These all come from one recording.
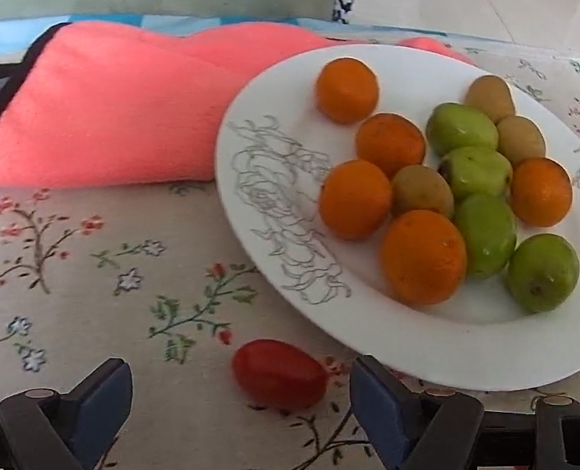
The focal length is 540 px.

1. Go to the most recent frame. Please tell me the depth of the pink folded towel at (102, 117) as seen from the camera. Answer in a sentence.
The pink folded towel at (102, 117) appears at a camera distance of 8.9 inches.
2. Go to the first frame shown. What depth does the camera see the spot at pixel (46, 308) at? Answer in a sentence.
Looking through the camera, the spot at pixel (46, 308) is about 7.3 inches away.
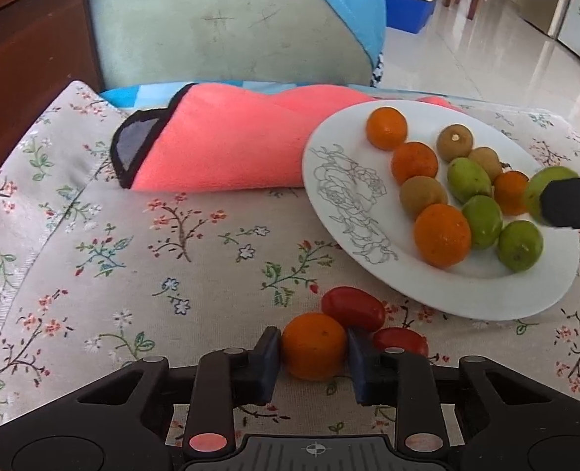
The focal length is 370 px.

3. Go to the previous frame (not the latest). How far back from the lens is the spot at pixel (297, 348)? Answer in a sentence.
The spot at pixel (297, 348) lies at roughly 6.9 inches from the camera.
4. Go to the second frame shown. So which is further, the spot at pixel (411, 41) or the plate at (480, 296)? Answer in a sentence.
Of the two, the spot at pixel (411, 41) and the plate at (480, 296), the farther is the spot at pixel (411, 41).
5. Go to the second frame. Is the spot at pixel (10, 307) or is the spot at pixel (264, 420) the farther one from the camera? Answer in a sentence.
Between the spot at pixel (10, 307) and the spot at pixel (264, 420), the object deeper in the scene is the spot at pixel (10, 307).
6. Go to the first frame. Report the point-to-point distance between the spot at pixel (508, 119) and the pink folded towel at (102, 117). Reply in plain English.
Straight-line distance, the spot at pixel (508, 119) to the pink folded towel at (102, 117): 7.7 inches.
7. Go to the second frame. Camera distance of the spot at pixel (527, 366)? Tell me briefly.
The depth of the spot at pixel (527, 366) is 6.2 inches.
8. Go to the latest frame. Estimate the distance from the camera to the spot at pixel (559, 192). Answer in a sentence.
The camera depth at the spot at pixel (559, 192) is 4.5 inches.
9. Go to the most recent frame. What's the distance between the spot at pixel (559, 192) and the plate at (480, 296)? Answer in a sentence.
Between the spot at pixel (559, 192) and the plate at (480, 296), the distance is 3.1 inches.
